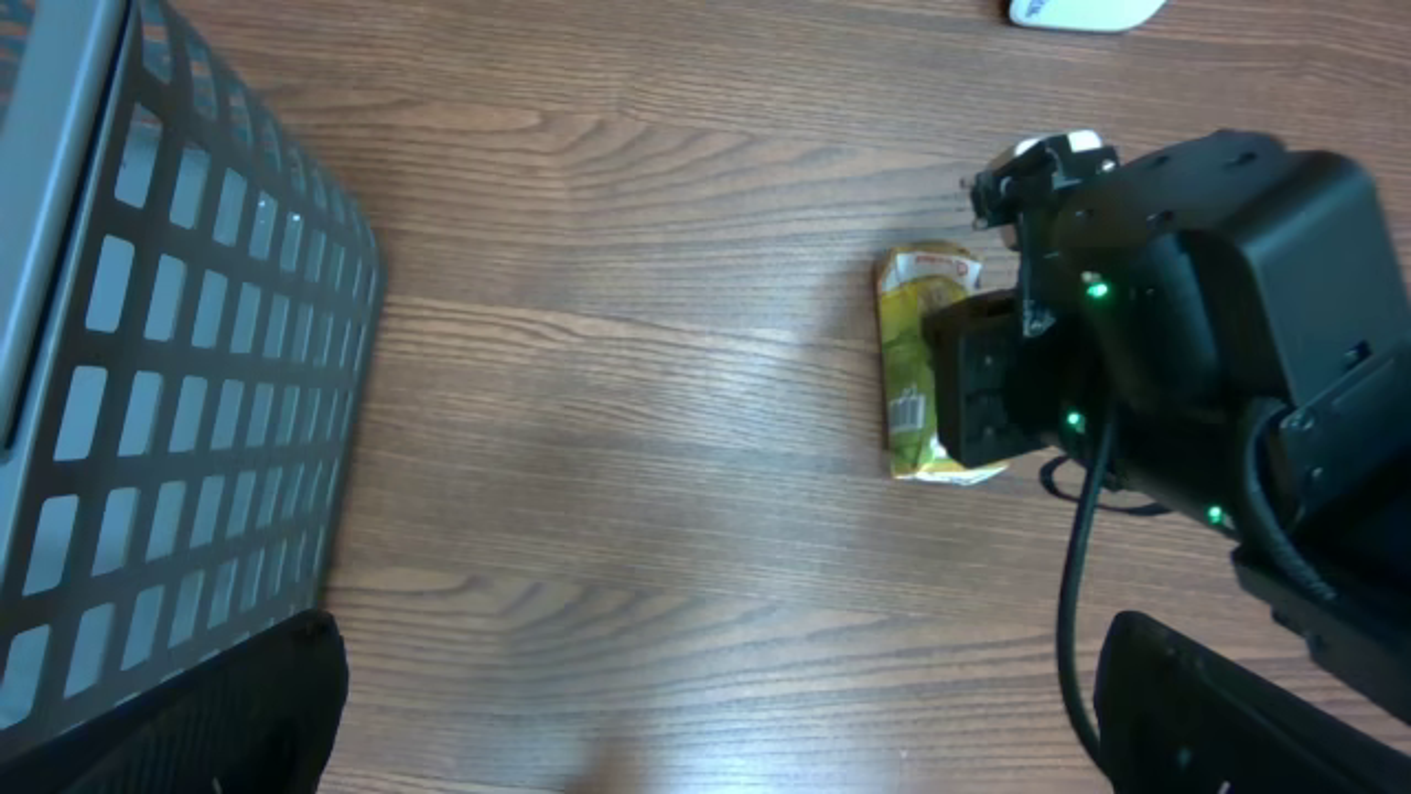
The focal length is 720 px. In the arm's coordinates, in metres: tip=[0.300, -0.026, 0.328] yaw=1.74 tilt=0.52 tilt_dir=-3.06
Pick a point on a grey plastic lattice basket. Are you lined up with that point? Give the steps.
Grey plastic lattice basket: at (192, 272)
Going straight down, the gripper lands at: (675, 490)
Gap right in the image ~ -0.160 m
Gap up in the image ~ 0.081 m
Image right, in the arm's axes = (cos(yaw), sin(yaw)) = (cos(1.74), sin(1.74)) = (-0.168, 0.986)
Image up, in the arm's axes = (-sin(yaw), cos(yaw)) = (-0.986, -0.168)
Move = gap right * image right + gap up * image up = -0.160 * (-0.168, 0.986) + 0.081 * (-0.986, -0.168) = (-0.053, -0.171) m
Goal = tip + move = (0.300, -0.026) + (-0.053, -0.171) = (0.247, -0.197) m
Distance to move = sqrt((-0.053)**2 + (-0.171)**2) = 0.179 m
Lined up (within 0.02 m)? 0.179 >= 0.02, so no
